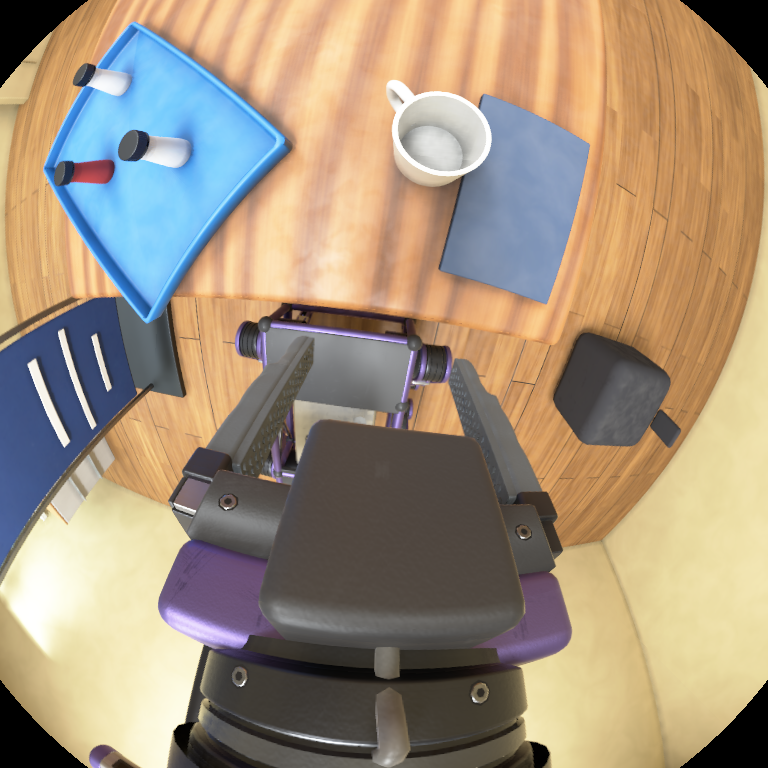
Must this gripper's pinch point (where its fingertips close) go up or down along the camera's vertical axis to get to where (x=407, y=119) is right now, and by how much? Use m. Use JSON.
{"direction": "up", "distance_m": 0.222}

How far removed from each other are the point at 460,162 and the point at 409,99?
105 millimetres

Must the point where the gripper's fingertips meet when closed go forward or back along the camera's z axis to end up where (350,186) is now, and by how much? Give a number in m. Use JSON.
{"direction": "forward", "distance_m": 0.092}

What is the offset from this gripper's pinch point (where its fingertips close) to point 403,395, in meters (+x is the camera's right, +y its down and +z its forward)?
(0.042, 0.038, 0.452)

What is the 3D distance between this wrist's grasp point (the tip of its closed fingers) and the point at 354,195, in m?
0.213

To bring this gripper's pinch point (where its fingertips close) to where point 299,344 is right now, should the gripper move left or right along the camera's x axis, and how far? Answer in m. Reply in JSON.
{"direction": "left", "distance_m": 0.044}

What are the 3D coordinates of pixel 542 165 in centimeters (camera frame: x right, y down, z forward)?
(17.3, -23.8, 22.2)

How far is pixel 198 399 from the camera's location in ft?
4.329

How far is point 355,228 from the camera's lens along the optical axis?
0.934ft

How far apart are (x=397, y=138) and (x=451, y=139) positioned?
103 millimetres

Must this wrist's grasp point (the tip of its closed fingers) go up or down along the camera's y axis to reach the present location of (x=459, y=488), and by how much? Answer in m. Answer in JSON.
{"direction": "down", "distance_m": 0.029}

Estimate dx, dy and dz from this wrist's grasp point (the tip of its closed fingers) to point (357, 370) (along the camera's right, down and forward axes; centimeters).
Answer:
(-5.3, -1.4, 42.4)

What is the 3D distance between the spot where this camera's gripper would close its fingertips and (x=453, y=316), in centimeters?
19.6

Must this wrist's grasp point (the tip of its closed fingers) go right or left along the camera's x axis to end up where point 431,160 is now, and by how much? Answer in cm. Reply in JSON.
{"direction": "right", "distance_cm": 5.0}

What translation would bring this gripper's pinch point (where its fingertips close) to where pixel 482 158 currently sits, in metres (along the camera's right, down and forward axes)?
(0.079, -0.166, 0.007)

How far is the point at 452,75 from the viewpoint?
7.22 inches

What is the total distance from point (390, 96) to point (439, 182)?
4.02 inches

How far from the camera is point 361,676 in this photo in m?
0.023

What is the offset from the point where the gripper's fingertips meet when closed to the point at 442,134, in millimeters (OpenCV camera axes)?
(61, -246, 54)

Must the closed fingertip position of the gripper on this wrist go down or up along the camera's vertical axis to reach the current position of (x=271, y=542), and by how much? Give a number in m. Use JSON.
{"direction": "down", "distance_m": 0.045}
